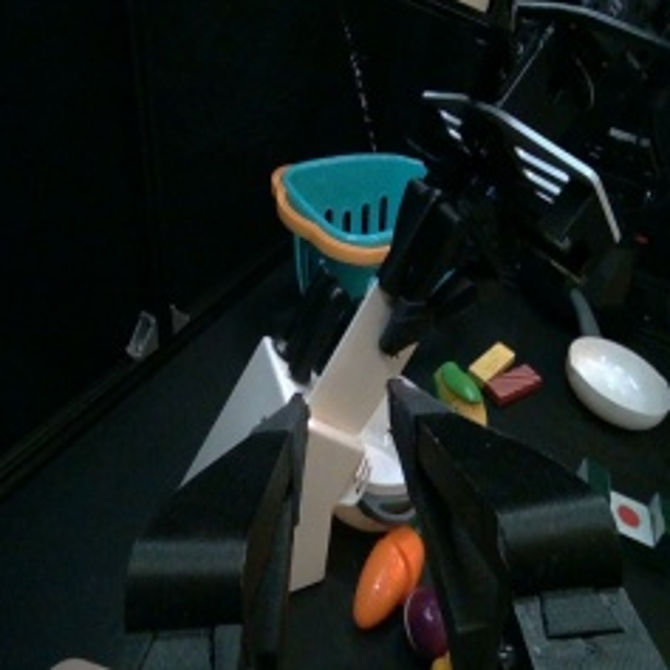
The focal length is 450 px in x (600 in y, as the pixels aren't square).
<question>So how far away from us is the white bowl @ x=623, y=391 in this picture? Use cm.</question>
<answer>55.0 centimetres.</answer>
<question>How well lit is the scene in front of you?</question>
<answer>Dim, with dark surroundings</answer>
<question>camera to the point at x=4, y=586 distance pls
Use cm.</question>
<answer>33.9 centimetres.</answer>
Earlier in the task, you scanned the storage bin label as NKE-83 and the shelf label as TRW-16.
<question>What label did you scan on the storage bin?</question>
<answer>NKE-83</answer>
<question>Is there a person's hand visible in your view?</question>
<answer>No, none is visible</answer>
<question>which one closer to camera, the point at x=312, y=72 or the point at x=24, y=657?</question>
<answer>The point at x=24, y=657.</answer>
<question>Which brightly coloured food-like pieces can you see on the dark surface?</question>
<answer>Orange, purple, green, yellow and red pieces</answer>
